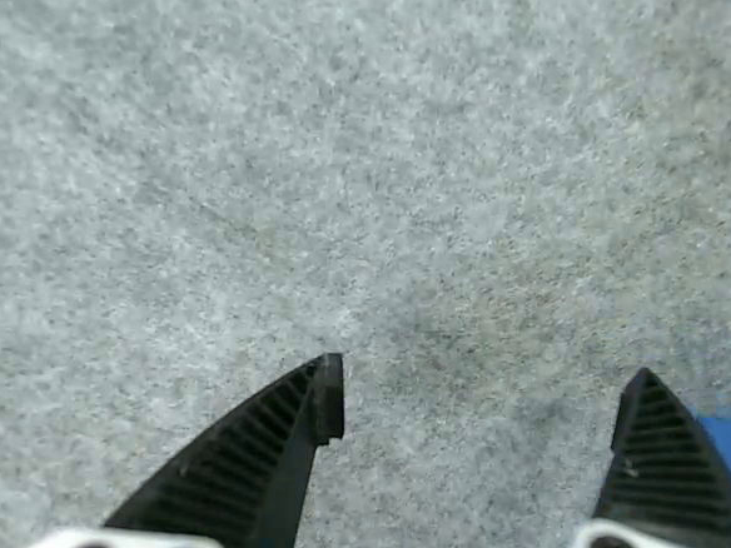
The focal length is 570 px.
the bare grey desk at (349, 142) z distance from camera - 14.0 cm
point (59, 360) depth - 15.1 cm
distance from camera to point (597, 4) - 13.5 cm
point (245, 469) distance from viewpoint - 9.2 cm
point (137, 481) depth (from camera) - 16.2 cm
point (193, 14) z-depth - 13.2 cm
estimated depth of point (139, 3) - 13.1 cm
